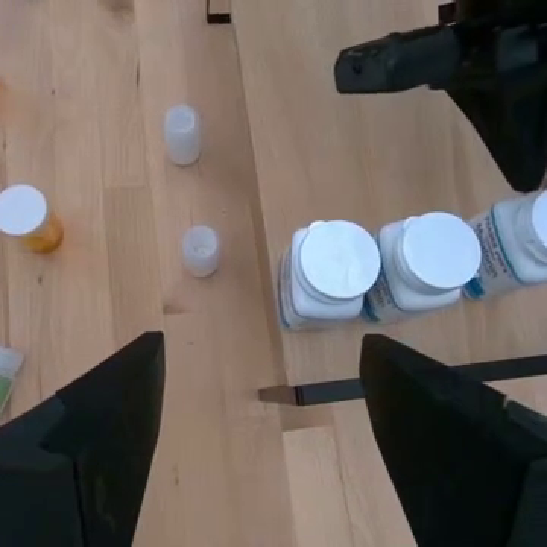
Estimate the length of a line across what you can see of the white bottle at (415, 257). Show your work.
Real span ≈ 4.9 cm
Edge pixels: (404, 219), (431, 309)
Span in the image = √((431 − 404)² + (309 − 219)²) = 94 px
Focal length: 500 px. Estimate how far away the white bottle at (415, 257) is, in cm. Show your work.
Depth = focal length × real span / span in the image = 500 × 4.9 / 94 = 26.1 cm
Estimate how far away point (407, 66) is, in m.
0.214
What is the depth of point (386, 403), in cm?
9.2
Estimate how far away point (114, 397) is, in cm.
7.3
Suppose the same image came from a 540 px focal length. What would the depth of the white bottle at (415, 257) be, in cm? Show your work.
Depth = focal length × real span / span in the image = 540 × 4.9 / 94 = 28.1 cm
